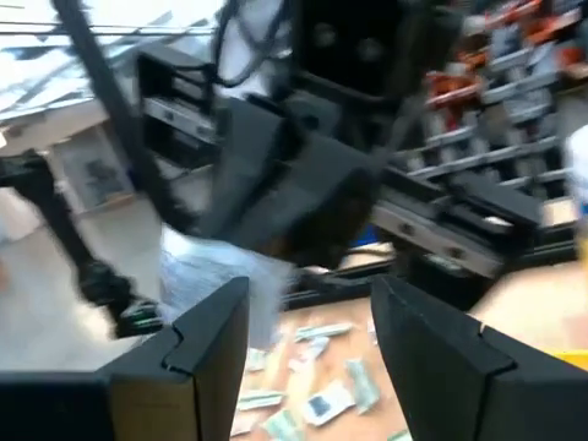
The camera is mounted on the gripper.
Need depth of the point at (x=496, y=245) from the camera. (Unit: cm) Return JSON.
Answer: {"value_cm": 15.3}
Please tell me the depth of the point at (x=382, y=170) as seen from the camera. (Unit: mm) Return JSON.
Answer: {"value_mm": 150}
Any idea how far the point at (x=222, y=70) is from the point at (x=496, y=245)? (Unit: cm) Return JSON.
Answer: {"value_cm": 13.8}
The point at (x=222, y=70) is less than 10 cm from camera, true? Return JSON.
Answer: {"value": false}
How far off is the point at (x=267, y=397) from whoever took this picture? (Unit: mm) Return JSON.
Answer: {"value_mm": 511}
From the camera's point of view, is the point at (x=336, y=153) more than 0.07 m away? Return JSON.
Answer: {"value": true}
